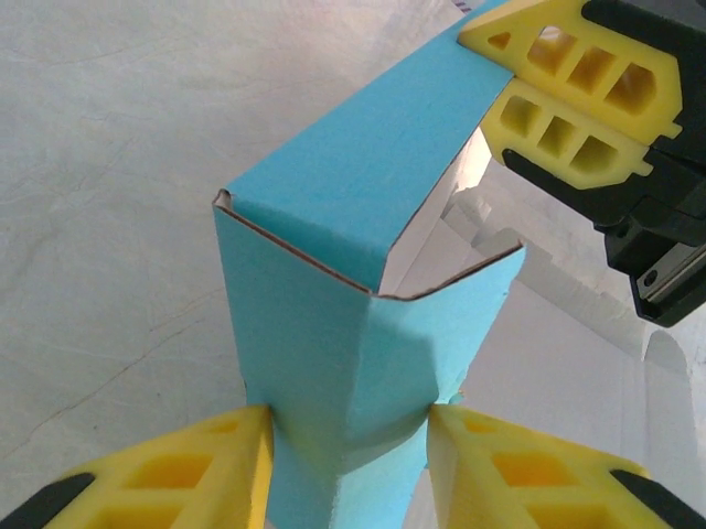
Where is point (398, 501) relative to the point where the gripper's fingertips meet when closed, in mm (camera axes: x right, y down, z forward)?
(14, 30, 26)

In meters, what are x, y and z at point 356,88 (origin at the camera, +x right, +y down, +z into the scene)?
(0.008, -0.134, 0.326)

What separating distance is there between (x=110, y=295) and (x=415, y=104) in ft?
0.444

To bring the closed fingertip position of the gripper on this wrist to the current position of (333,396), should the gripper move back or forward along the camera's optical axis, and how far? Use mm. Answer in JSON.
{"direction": "back", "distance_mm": 18}

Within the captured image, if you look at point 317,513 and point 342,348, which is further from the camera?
point 317,513

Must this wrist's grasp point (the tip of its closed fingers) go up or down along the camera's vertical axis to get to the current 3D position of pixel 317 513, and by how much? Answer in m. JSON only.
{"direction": "down", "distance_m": 0.024}

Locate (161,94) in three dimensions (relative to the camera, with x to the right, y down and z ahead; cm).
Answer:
(-10.1, -9.4, 23.5)

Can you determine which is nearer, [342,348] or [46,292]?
[342,348]

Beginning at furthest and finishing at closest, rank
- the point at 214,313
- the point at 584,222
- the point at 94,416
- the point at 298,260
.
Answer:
1. the point at 584,222
2. the point at 214,313
3. the point at 94,416
4. the point at 298,260

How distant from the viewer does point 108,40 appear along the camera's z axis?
0.239m

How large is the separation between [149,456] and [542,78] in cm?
12.8

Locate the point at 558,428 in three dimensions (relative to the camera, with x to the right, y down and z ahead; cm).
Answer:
(11.3, 8.6, 22.9)

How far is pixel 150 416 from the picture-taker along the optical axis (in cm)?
14.9

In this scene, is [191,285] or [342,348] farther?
[191,285]

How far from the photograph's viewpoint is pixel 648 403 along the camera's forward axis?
0.274 meters

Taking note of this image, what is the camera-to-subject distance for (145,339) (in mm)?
162

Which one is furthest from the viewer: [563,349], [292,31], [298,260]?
[292,31]

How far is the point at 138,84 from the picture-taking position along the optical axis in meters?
0.231

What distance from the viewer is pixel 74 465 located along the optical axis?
13.3cm

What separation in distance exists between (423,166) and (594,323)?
0.278 meters

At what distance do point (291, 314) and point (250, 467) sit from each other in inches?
1.15

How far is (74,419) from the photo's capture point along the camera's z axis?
139 millimetres

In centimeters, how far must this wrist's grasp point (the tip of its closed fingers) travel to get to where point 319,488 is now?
1.7

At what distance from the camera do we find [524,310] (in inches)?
10.63

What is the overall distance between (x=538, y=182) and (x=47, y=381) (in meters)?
0.171

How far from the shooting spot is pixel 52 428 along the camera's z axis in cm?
13.5

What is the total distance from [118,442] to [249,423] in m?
0.088
